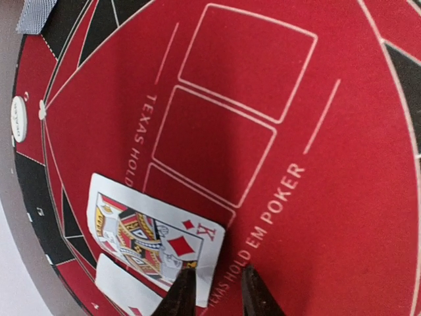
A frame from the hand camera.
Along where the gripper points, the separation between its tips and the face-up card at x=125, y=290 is two centimetres.
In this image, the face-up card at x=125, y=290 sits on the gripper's left.
